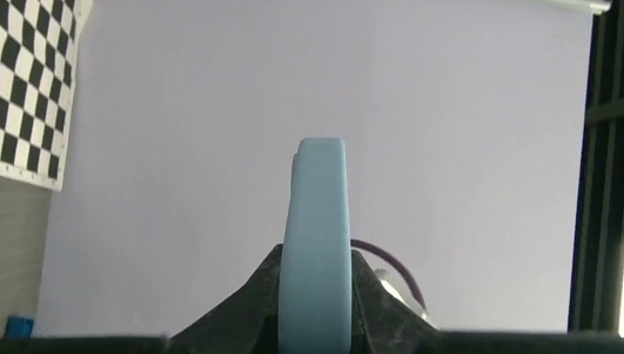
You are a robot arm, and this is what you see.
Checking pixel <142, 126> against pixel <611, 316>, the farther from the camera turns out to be pixel <611, 316>.
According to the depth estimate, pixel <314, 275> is 9.0cm from the camera.
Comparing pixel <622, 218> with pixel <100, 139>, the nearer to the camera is pixel <100, 139>.
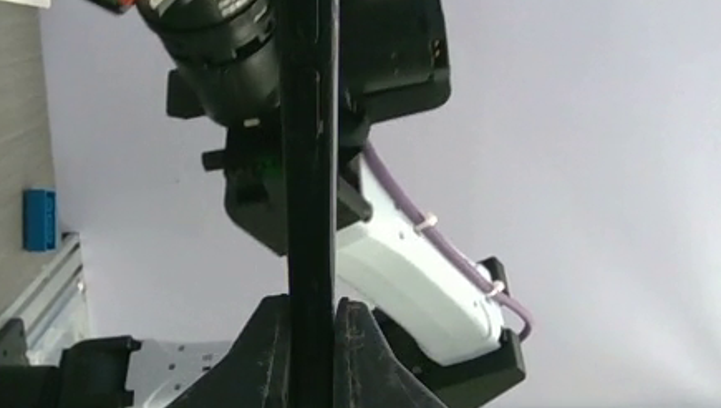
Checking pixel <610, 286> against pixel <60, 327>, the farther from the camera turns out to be pixel <610, 286>.
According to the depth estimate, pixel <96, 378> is 58.5cm from the camera.
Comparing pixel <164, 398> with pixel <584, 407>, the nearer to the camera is pixel <164, 398>.
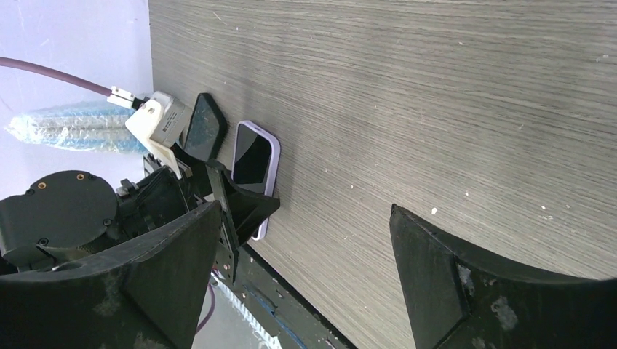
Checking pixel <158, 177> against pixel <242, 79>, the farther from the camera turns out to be pixel <242, 79>.
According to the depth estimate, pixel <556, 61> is 17.3cm from the camera.
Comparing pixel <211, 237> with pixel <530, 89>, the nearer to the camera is pixel <211, 237>.
